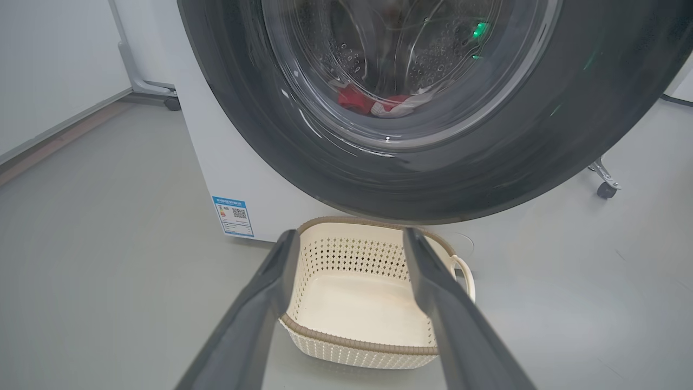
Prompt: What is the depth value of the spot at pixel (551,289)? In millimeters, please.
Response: Around 576 mm.

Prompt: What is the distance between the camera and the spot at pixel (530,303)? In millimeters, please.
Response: Roughly 544 mm.

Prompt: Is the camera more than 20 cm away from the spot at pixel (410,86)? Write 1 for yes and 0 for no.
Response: 1

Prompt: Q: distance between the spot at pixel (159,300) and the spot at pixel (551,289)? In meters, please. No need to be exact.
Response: Around 0.77 m, point to point.

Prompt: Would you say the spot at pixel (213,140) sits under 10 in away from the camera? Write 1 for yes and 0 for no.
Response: 0

